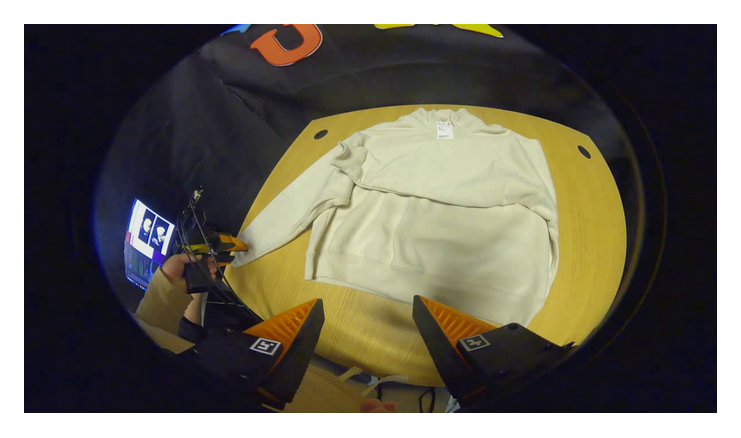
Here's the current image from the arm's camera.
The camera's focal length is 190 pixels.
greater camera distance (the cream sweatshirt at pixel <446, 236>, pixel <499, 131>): Pixel <499, 131>.
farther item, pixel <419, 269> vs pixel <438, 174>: Pixel <438, 174>.
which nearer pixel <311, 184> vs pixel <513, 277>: Pixel <513, 277>.
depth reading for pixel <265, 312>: 31 cm.
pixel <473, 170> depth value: 29 cm.
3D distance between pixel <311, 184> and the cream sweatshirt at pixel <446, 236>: 34 cm.
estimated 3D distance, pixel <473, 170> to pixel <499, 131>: 18 cm.
